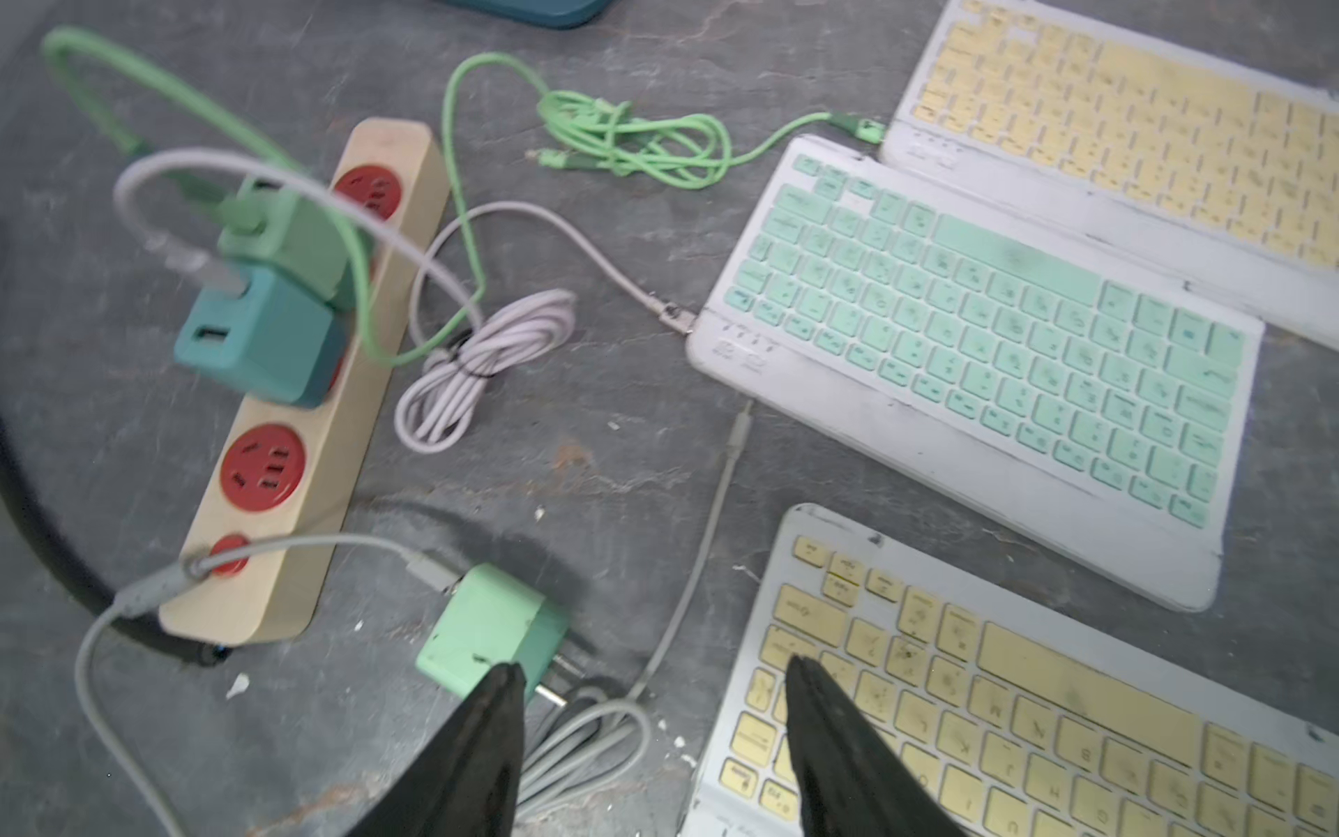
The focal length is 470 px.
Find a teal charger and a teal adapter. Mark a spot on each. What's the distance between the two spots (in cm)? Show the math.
Teal charger: at (267, 341), depth: about 17.7 cm
Teal adapter: at (499, 623), depth: about 18.4 cm
Offset in the image plane: about 13.3 cm
Depth offset = 18.4 - 17.7 = 0.7 cm
Straight-line distance = sqrt(offset in the image plane^2 + depth offset^2) = sqrt(13.3^2 + 0.7^2) = 13.3 cm
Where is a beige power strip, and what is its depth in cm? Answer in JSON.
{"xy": [258, 602], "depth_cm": 19.3}
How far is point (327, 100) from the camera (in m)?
0.305
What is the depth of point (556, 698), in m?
0.202
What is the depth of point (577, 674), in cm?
20.4
